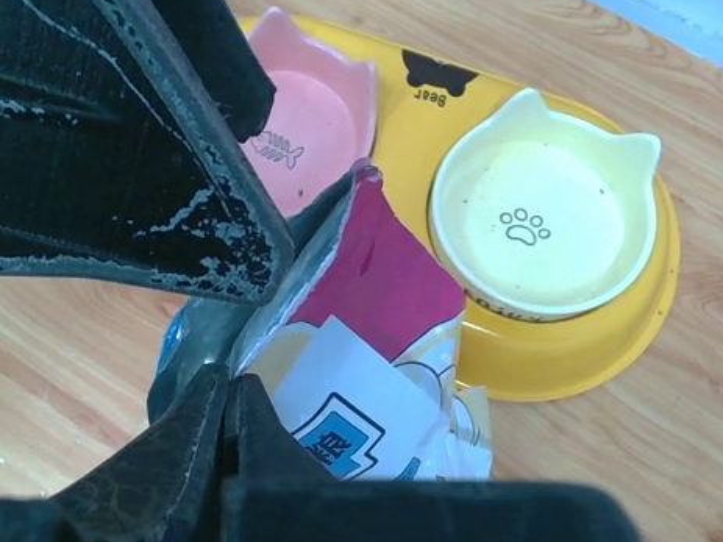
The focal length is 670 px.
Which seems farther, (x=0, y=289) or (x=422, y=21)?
(x=422, y=21)

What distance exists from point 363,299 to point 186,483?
9.9 centimetres

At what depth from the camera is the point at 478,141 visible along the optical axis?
429 mm

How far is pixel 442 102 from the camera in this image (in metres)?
0.441

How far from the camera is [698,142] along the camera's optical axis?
49.4cm

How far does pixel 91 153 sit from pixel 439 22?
0.457 metres

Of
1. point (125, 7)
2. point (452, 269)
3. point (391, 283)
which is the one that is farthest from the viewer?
point (452, 269)

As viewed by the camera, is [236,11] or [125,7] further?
[236,11]

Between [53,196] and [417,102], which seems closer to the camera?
[53,196]

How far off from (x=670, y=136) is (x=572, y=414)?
0.202 metres

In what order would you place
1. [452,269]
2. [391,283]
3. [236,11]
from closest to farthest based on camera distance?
[391,283]
[452,269]
[236,11]

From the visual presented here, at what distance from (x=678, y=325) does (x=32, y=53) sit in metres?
0.459

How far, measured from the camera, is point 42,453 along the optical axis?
405mm

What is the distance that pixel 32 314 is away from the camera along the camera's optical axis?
0.426 metres

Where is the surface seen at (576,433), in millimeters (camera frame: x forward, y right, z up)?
(440, 132, -102)

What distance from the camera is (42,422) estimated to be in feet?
1.345

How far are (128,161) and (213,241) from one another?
17 mm

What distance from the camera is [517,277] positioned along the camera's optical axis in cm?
42.4

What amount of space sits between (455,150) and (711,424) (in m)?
0.234

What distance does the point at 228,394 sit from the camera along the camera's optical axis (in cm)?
12.5

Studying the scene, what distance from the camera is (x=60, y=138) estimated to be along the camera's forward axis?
8.0 cm

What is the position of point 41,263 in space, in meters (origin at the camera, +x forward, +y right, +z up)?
(0.087, -0.044, 0.001)

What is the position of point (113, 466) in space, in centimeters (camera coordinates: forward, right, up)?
(8.6, -3.4, -2.7)
